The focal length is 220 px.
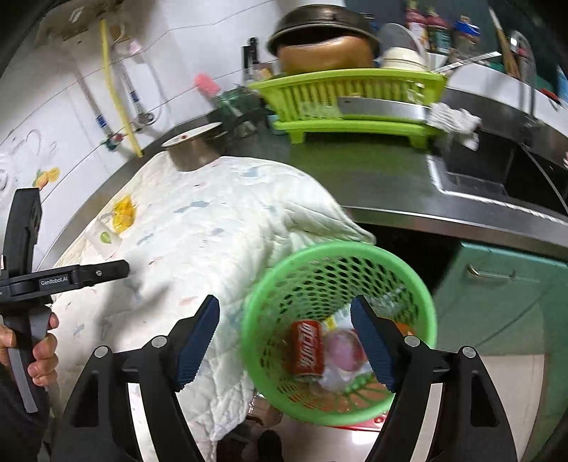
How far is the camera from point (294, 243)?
0.386 metres

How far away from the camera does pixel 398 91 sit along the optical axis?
0.996 feet

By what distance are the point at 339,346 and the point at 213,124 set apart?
67.7cm

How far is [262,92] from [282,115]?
0.250 feet

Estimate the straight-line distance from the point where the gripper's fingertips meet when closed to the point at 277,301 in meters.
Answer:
0.237

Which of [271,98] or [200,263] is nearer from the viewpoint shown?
[200,263]

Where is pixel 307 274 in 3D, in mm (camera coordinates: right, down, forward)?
(42, 56, 376)

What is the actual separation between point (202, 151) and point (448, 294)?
685mm

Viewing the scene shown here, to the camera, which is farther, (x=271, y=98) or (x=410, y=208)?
(x=271, y=98)

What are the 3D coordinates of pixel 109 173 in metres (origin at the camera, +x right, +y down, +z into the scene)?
(-0.537, -0.210, 0.494)

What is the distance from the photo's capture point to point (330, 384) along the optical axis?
340 mm

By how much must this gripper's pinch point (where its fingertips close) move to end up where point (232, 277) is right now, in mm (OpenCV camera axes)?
(-68, 11, 153)

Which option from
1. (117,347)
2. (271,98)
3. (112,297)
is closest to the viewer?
(117,347)

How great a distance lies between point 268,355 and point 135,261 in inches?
11.72

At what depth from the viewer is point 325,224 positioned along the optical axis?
1.137 feet

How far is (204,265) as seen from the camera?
29.1 centimetres

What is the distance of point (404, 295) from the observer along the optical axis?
0.293 meters

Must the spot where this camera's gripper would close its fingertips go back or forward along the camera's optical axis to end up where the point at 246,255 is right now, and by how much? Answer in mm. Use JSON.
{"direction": "forward", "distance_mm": 172}

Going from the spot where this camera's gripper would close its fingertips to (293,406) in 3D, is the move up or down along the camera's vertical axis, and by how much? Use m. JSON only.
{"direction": "down", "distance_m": 0.157}

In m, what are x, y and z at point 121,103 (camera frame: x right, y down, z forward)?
(-0.506, -0.433, 0.439)

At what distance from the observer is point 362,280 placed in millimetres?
371

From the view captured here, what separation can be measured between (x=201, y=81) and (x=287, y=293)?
0.663 meters

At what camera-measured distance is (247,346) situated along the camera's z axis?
0.270 meters

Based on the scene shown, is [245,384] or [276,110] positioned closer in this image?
[245,384]

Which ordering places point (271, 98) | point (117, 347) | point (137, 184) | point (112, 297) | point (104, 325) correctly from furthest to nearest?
point (137, 184) > point (271, 98) > point (112, 297) > point (104, 325) > point (117, 347)

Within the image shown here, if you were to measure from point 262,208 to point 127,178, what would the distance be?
517 mm

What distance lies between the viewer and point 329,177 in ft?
1.227
